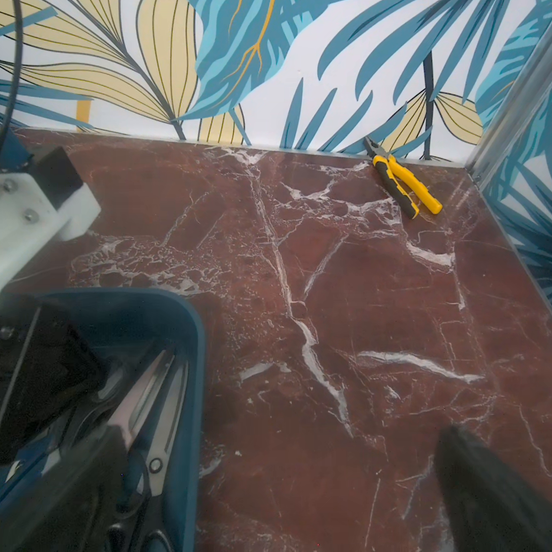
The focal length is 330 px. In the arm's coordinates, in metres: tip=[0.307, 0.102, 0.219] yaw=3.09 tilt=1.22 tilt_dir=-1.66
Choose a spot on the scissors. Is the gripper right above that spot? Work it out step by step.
Scissors: pixel (136, 528)
Spot straight below the gripper: (249, 530)
Gap right in the picture: about -0.077 m
Gap up in the picture: about -0.003 m
Picture right, in the arm's axes = (cos(yaw), sin(yaw)) = (cos(3.09), sin(3.09)) = (-0.999, 0.052)
Picture up, in the arm's axes = (-sin(yaw), cos(yaw)) = (-0.052, -0.999)
Move = gap right * picture right + gap up * picture up = -0.077 * (-0.999, 0.052) + (-0.003) * (-0.052, -0.999) = (0.077, -0.001) m
New position = tip + move = (0.307, 0.102) + (0.077, -0.001) = (0.384, 0.101) m
Distance to move = sqrt(0.077^2 + (-0.001)^2) = 0.077 m
Lined up (within 0.02 m)? 0.077 >= 0.02, so no
